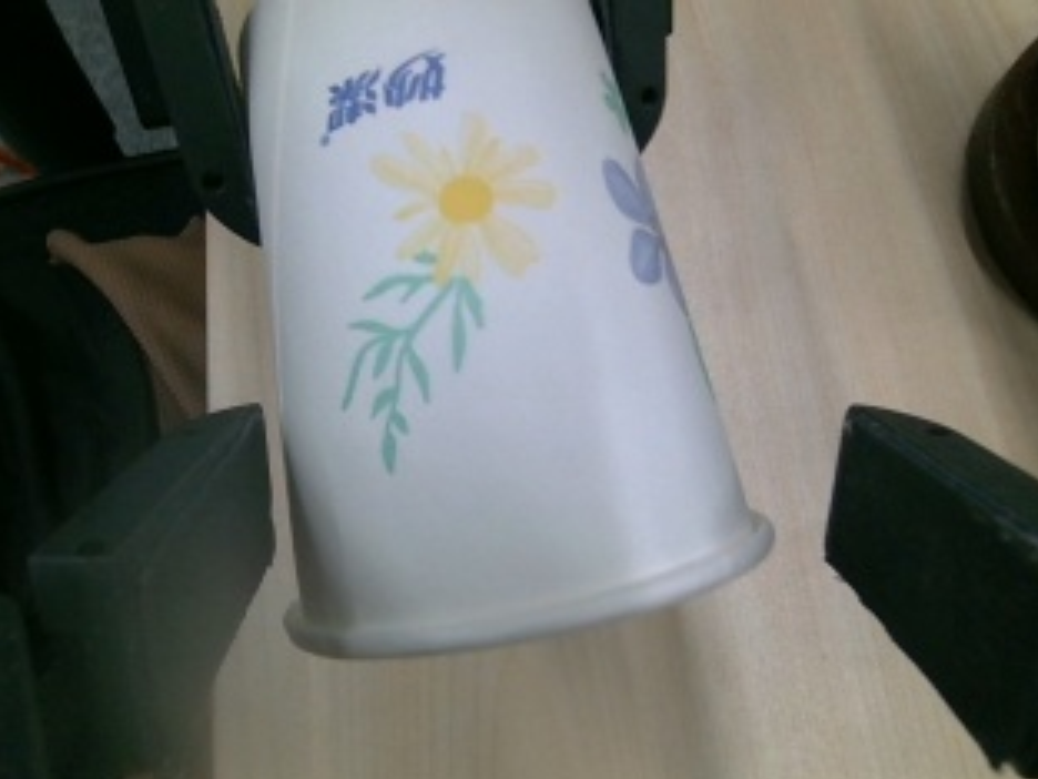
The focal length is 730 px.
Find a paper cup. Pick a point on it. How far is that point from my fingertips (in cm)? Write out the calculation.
Where the fingertips would meet: at (541, 440), depth ~ 11.2 cm
Paper cup: at (523, 507), depth ~ 7.1 cm
Ahead = object depth - fingertip depth = 7.1 - 11.2 = -4.1 cm
Right of the fingertips ~ -0.5 cm
Down from the fingertips ~ 0.4 cm
Total distance = sqrt(ahead**2 + right**2 + down**2) = sqrt((-4.1)**2 + (-0.5)**2 + 0.4**2) = 4.1 cm
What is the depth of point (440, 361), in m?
0.07
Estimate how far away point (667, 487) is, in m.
0.07
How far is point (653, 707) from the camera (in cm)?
15.6
